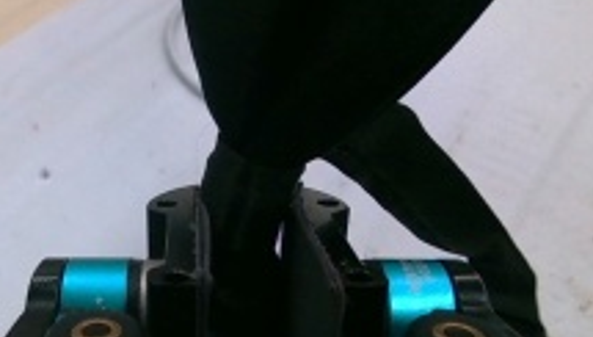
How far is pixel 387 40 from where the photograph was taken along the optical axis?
2.88 inches

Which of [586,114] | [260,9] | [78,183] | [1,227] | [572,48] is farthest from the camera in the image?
[572,48]

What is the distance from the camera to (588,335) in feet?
0.928

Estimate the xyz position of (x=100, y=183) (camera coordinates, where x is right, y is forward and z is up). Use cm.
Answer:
(-9.7, 28.6, -0.7)

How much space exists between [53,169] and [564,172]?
26.5 cm

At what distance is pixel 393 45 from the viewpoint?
2.89 inches

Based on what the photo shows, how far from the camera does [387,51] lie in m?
0.074

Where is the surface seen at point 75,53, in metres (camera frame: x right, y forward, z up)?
(-0.130, 0.341, 0.068)

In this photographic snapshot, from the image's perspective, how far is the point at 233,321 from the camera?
3.63 inches

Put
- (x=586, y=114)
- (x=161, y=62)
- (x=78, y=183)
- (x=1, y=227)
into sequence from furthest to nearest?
1. (x=586, y=114)
2. (x=161, y=62)
3. (x=78, y=183)
4. (x=1, y=227)

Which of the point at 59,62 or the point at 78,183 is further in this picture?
the point at 59,62

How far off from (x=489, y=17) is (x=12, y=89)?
11.92 inches

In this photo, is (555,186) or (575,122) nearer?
(555,186)

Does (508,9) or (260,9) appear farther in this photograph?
(508,9)

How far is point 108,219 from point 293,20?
0.734ft

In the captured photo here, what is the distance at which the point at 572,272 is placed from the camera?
30.3 cm

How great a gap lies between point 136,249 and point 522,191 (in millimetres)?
198

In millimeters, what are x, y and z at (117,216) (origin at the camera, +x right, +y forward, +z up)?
(-86, 276, -23)

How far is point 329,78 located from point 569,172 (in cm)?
30.1

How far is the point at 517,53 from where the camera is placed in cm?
40.3

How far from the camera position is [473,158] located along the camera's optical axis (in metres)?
0.340

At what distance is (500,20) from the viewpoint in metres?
0.422
